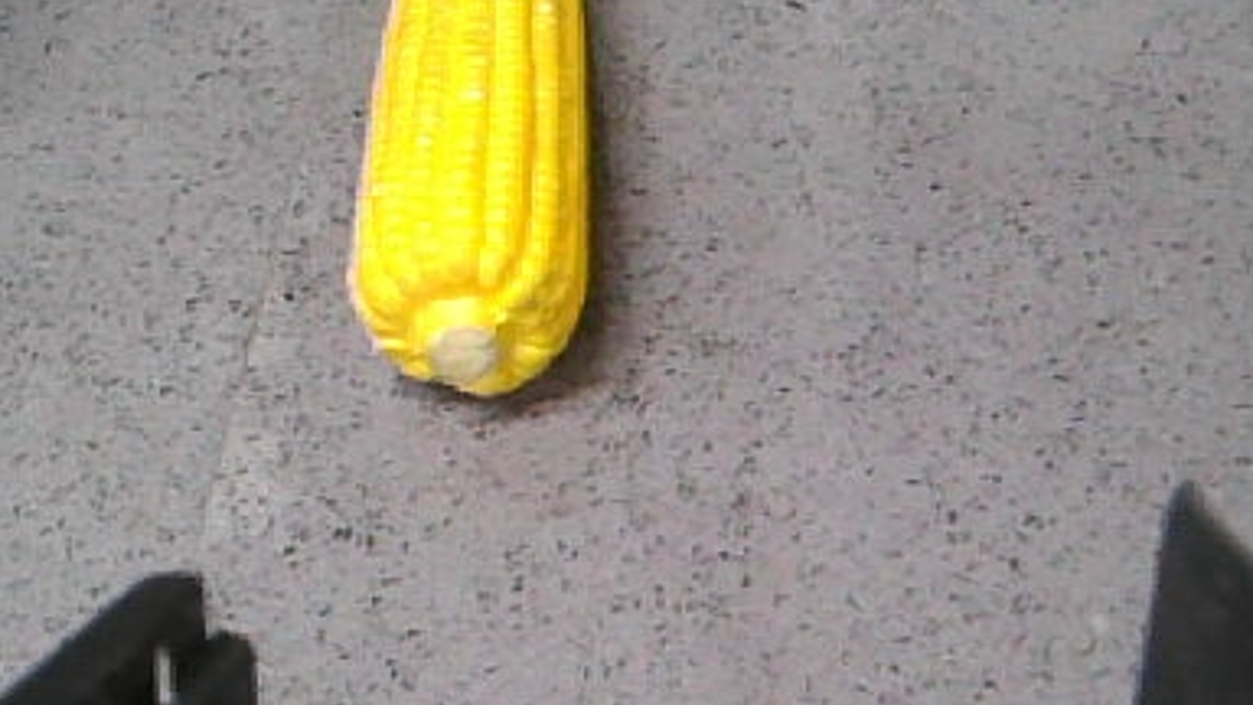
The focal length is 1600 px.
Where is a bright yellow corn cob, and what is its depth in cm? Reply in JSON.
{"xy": [464, 275], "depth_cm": 31.3}
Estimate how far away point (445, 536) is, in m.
0.324
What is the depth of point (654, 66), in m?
0.415
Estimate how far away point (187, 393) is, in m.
0.352
